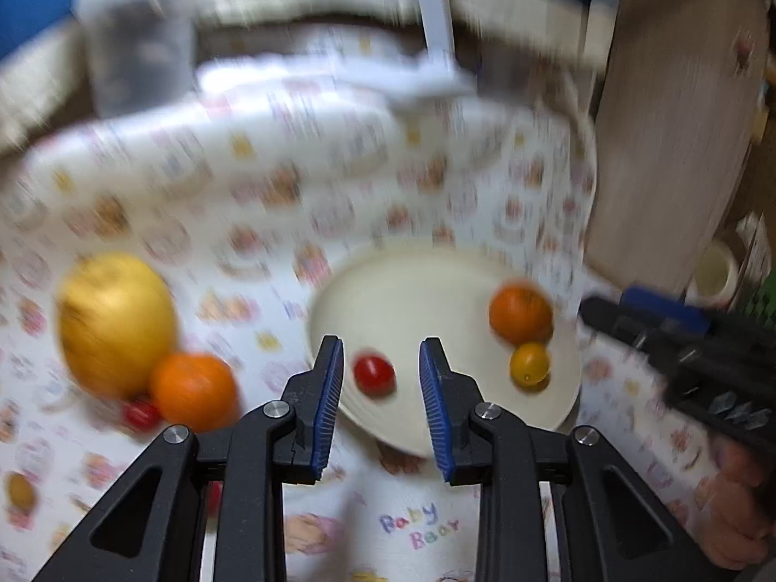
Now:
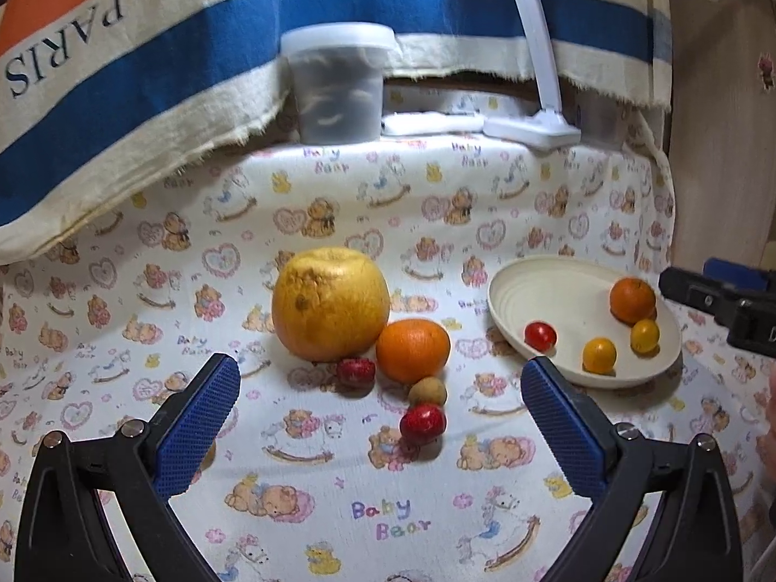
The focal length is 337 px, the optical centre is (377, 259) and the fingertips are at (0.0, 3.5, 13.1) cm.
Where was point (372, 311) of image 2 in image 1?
[138, 352]
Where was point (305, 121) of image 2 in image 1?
[97, 92]
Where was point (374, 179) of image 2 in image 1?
[165, 165]
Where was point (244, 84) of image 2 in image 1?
[12, 70]
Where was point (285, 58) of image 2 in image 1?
[77, 20]
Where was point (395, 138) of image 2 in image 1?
[204, 100]
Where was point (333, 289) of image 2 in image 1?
[90, 330]
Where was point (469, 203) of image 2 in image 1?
[297, 182]
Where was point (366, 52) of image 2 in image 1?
[160, 4]
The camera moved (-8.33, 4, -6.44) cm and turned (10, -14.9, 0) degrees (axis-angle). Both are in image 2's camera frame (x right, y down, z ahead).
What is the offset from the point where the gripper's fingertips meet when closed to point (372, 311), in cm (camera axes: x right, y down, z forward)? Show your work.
Same point in image 1: (138, 352)
Lens distortion: too large to triangulate
Depth: about 22.4 cm
Right of the camera = (x - centre x) * depth / focal length = (372 - 377) * 22.4 / 337 = -0.3 cm
Down from the camera = (y - centre y) * depth / focal length = (311 - 259) * 22.4 / 337 = 3.5 cm
From the fingertips = (right, down, depth) - fingertips = (-0.3, 3.5, 22.4) - (0.0, 3.5, 13.1) = (-0.3, 0.0, 9.3) cm
Between the fingers? no
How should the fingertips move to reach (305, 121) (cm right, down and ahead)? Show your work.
Same point in image 1: (97, 92)
Lens distortion: too large to triangulate
Depth: about 27.6 cm
Right of the camera: about -6.4 cm
Down from the camera: about -12.3 cm
From the fingertips = (right, down, depth) - fingertips = (-6.4, -12.3, 27.6) - (0.0, 3.5, 13.1) = (-6.4, -15.8, 14.5) cm
Between the fingers? no
